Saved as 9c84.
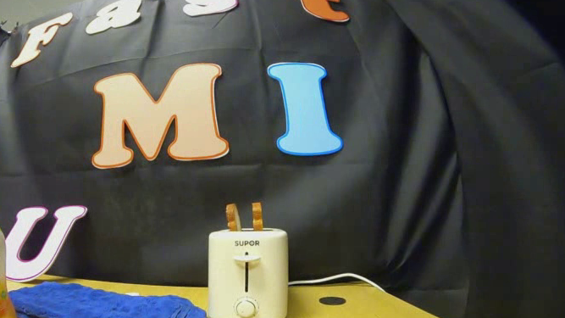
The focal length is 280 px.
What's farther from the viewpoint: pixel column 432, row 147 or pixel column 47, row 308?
Pixel column 432, row 147, it's more distant.
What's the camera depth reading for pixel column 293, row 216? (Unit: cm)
69.7 centimeters from the camera.
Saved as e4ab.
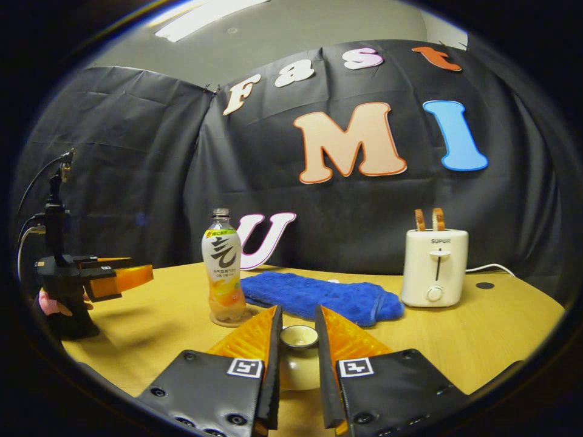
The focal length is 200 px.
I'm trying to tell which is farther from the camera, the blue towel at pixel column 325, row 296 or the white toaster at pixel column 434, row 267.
The blue towel is the farther one.
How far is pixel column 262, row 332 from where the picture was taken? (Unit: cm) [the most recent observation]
9.4 centimeters from the camera.
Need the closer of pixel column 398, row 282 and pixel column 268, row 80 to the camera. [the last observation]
Pixel column 398, row 282 is nearer.
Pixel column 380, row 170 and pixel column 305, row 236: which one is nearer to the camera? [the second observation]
Pixel column 380, row 170 sits closer.
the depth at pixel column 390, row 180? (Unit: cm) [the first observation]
About 74.8 centimeters.
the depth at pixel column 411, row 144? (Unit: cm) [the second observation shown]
Maybe 53.5 centimeters.
